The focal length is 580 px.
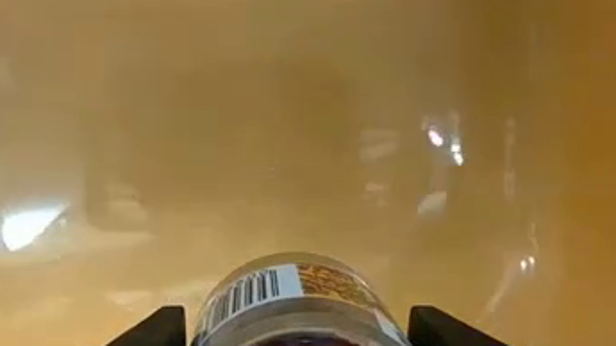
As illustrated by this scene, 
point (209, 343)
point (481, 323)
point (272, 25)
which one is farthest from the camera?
point (481, 323)

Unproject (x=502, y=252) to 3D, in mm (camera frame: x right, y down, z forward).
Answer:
(55, 23, 171)

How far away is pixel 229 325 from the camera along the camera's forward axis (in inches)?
3.31

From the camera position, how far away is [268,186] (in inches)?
6.41

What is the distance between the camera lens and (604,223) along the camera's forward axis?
15.3 centimetres

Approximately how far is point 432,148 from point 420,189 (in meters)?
0.01

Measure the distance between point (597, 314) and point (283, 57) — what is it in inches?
4.17

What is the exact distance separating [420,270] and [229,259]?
0.06 metres

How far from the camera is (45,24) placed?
0.15 m

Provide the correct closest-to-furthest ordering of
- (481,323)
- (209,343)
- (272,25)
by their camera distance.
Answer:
1. (209,343)
2. (272,25)
3. (481,323)

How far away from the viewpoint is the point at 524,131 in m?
0.16

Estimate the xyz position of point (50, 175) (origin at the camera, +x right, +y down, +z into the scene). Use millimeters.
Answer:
(-72, 1, 156)

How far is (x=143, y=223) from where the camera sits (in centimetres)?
16.2

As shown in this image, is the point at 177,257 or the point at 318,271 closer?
the point at 318,271

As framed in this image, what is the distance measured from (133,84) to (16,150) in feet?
0.12

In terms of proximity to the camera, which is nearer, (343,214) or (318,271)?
(318,271)

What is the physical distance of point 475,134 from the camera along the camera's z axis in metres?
0.16

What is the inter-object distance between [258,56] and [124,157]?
46mm

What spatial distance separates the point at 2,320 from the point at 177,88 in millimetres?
87

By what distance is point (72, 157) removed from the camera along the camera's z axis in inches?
6.16

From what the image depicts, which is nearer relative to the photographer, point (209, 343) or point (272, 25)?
point (209, 343)

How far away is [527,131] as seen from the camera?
6.43 inches

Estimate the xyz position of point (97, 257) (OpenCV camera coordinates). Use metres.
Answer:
(-0.061, 0.025, 0.162)
